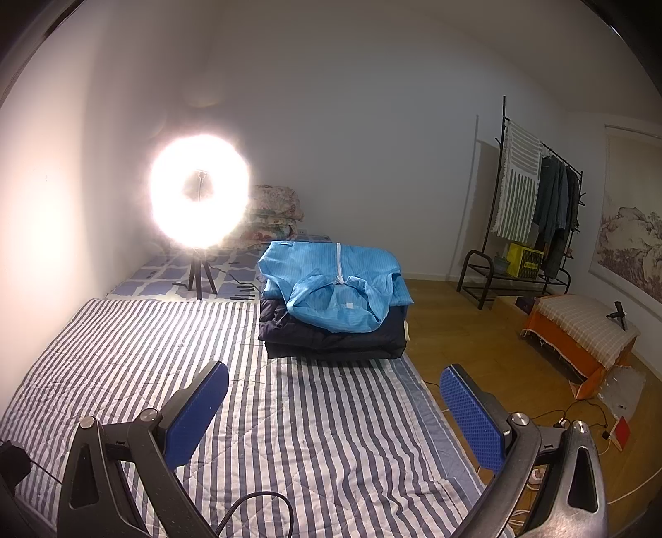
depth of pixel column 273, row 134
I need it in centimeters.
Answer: roughly 143.5 centimeters
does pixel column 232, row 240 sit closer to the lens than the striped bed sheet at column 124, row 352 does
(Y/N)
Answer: N
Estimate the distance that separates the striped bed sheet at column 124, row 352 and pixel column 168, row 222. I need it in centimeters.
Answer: roughly 40.4 centimeters
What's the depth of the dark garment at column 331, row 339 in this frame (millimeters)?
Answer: roughly 471 millimeters
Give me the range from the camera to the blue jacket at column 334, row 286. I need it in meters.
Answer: roughly 0.533 meters
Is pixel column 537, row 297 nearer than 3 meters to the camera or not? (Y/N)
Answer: Y
